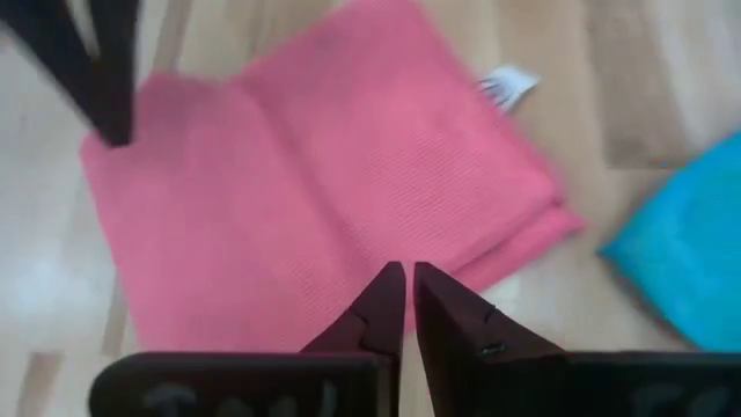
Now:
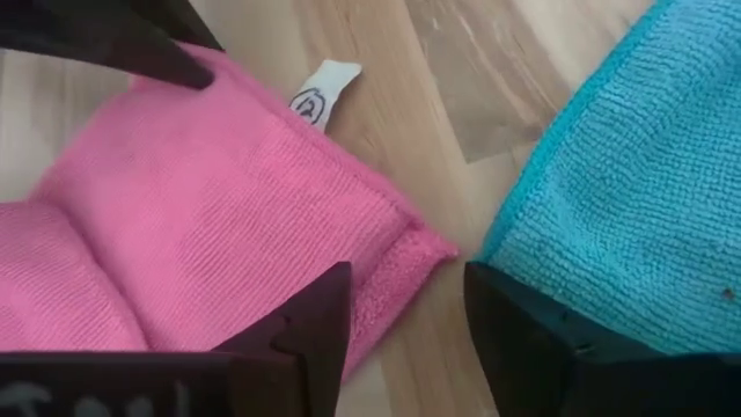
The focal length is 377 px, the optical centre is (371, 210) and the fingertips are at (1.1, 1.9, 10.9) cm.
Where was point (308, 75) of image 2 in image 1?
[498, 65]
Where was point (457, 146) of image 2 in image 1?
[602, 155]
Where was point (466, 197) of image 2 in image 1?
[601, 193]
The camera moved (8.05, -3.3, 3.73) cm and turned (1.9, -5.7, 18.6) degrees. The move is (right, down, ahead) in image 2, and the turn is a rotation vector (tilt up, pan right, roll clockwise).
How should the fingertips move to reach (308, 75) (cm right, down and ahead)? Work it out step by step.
Match in image 1: (498, 65)
Lens distortion: small
Without the rotation = (498, 65) rotated by (-1.9, 5.7, -18.6) degrees = (486, 35)
Shift in x = 486 - 308 = 178 px
Pixels from centre = 486 - 371 = 115 px
Depth = (focal length * move right - pixels from centre * move ahead) / shift = (377 * 8.05 - 115 * 3.73) / 178 = (3034.85 - 428.95) / 178 = 2605.9 / 178 = 14.6 cm
Right of the camera = (x - centre x) * depth / focal length = (308 - 371) * 14.6 / 377 = -2.4 cm
Down from the camera = (y - centre y) * depth / focal length = (75 - 210) * 14.6 / 377 = -5.2 cm
Offset = (right, down, depth) - fingertips = (-2.4, -5.2, 14.6) - (1.1, 1.9, 10.9) = (-3.5, -7.1, 3.7) cm
Between the fingers? no
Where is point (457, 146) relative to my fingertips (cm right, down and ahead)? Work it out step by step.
Match in image 1: (602, 155)
Lens distortion: small
Without the rotation = (602, 155) rotated by (-1.9, 5.7, -18.6) degrees = (624, 83)
Shift in x = 624 - 457 = 167 px
Pixels from centre = 624 - 371 = 253 px
Depth = (focal length * move right - pixels from centre * move ahead) / shift = (377 * 8.05 - 253 * 3.73) / 167 = (3034.85 - 943.69) / 167 = 2091.16 / 167 = 12.5 cm
Right of the camera = (x - centre x) * depth / focal length = (457 - 371) * 12.5 / 377 = 2.9 cm
Down from the camera = (y - centre y) * depth / focal length = (146 - 210) * 12.5 / 377 = -2.1 cm
Offset = (right, down, depth) - fingertips = (2.9, -2.1, 12.5) - (1.1, 1.9, 10.9) = (1.8, -4.0, 1.6) cm
Between the fingers? no
